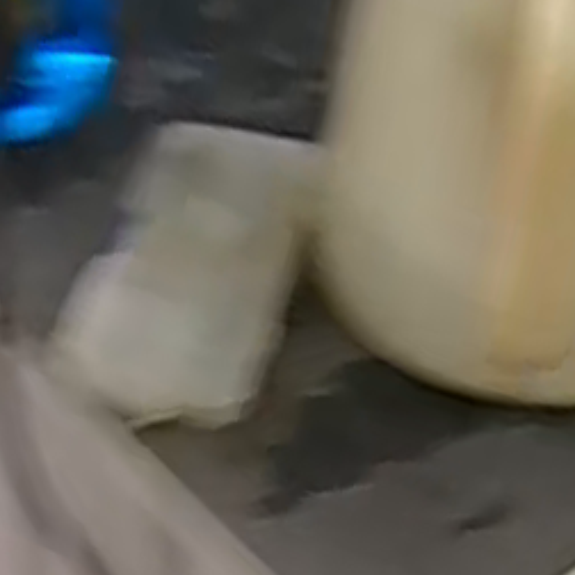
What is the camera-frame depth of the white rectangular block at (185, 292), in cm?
59.5
